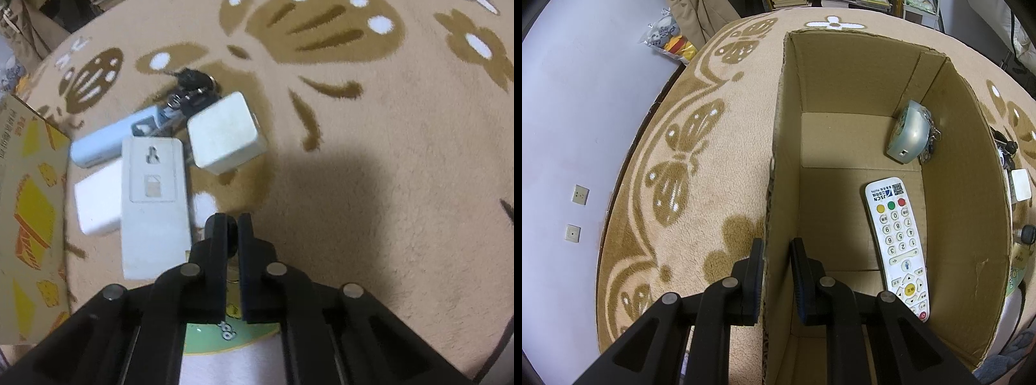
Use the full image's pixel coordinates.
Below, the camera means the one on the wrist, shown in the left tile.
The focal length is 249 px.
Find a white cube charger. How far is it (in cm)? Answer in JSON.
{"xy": [226, 135], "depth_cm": 17.5}
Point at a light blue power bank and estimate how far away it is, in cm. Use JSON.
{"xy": [103, 141], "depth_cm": 21.5}
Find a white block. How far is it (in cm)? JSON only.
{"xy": [97, 204], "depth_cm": 18.6}
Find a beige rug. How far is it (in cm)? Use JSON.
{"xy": [392, 140], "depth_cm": 15.0}
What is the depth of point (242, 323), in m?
0.131
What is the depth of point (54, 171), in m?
0.233
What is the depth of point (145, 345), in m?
0.046
